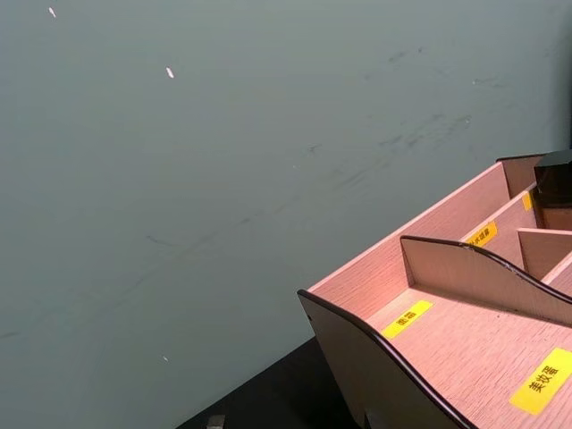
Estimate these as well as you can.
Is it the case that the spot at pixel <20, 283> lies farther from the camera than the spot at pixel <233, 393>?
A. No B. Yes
A. No
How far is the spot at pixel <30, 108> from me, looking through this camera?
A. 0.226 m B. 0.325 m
B. 0.325 m
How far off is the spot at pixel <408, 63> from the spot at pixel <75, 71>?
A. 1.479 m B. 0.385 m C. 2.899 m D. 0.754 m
B. 0.385 m
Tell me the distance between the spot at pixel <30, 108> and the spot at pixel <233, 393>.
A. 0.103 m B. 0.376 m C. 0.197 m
B. 0.376 m
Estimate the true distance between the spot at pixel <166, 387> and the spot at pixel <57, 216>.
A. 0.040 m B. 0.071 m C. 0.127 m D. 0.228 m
D. 0.228 m
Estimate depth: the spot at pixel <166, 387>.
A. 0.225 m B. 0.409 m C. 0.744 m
B. 0.409 m
